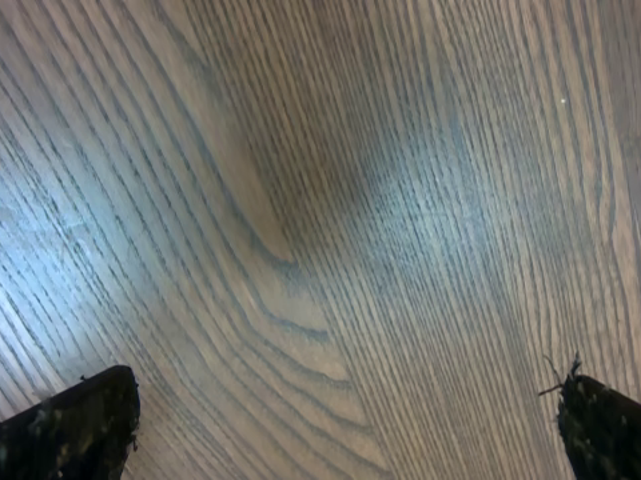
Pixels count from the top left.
Guess how far point (103, 91) is from the lens. Give it in centimetres. Roughly is fine. Use a full sentence.

The z-distance from the camera to point (103, 91) is 18 cm.

Which of the two, point (86, 94) or point (218, 398), is further from the camera? Use a full sentence.

For point (86, 94) versus point (218, 398), the deeper object is point (218, 398).

Quick one: depth of the table at pixel (367, 174), in centimetres? Roughly is fine. Use a full sentence.

The range from the camera to the table at pixel (367, 174) is 19 cm.

Checking: how far is point (541, 430) from my camera right now, in centimetres? Roughly is fine. Use a full sentence.

The distance between the camera and point (541, 430) comes out to 24 cm.

For this image, determine the depth of point (32, 446). Give it in centimetres. Roughly is fine. Use a full sentence.

From the viewpoint of this photo, point (32, 446) is 7 cm away.

